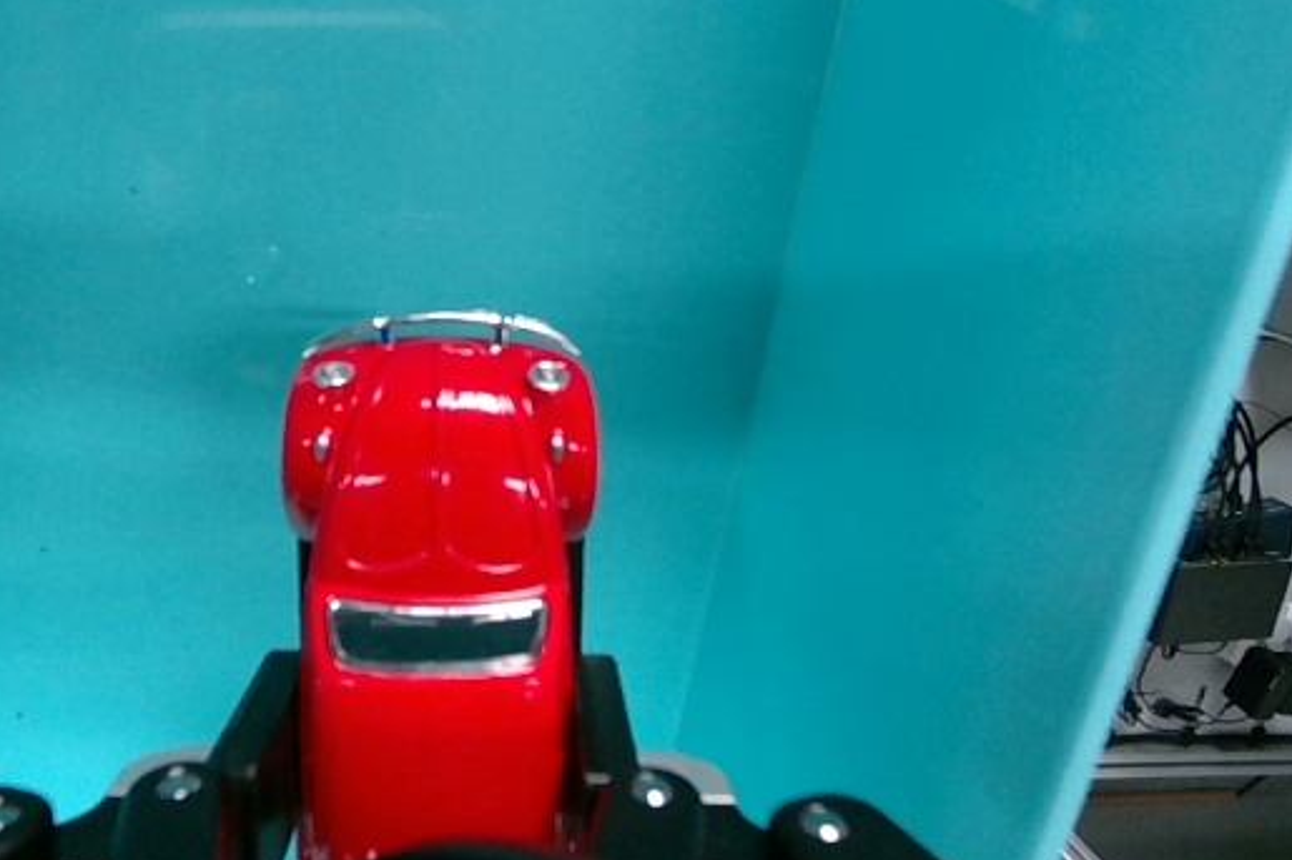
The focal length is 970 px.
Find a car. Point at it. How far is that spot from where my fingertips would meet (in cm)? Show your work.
Where the fingertips would meet: at (444, 708), depth ≈ 16.4 cm
Car: at (437, 427), depth ≈ 14.2 cm
Ahead = object depth − fingertip depth = 14.2 − 16.4 = -2.2 cm
Right of the fingertips ≈ 0.1 cm
Down from the fingertips ≈ -4.9 cm
Straight-line distance = √(ahead² + right² + down²) = √((-2.2)² + 0.1² + (-4.9)²) = 5.4 cm
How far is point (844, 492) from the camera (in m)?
0.197
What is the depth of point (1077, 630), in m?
0.143
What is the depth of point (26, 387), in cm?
19.5
